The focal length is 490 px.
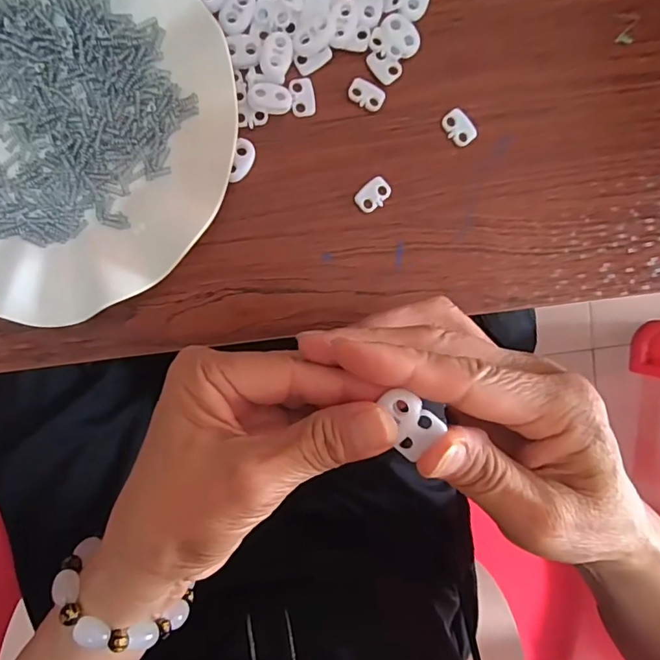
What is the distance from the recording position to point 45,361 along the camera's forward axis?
24.2cm

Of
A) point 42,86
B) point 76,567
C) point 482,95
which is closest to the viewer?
point 76,567

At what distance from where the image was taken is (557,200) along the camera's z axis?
11.56 inches

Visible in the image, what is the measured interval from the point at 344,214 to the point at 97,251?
0.13m

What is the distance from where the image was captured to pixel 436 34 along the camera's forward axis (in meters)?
0.28

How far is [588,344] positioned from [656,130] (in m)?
0.64

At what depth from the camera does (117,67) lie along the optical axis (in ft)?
0.77

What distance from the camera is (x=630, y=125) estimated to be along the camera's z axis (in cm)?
30.0

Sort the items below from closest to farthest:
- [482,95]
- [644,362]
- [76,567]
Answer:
[76,567] < [482,95] < [644,362]

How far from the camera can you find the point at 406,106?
273 millimetres

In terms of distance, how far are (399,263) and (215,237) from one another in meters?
0.10

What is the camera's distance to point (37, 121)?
23.0cm

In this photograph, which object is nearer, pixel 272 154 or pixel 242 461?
pixel 242 461

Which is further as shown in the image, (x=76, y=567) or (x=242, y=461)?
(x=76, y=567)

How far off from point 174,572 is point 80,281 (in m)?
0.14

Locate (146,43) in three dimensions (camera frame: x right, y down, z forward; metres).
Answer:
(-0.091, -0.139, 0.237)

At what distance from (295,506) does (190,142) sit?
23.9 cm

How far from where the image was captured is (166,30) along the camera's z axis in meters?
0.24

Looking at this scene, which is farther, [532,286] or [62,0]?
[532,286]

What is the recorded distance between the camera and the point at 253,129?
0.851 feet

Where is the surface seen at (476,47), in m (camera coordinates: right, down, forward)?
(0.073, -0.146, 0.279)

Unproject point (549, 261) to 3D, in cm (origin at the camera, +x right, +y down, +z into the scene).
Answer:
(11.6, -3.6, 29.2)

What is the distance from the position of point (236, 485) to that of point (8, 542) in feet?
0.96
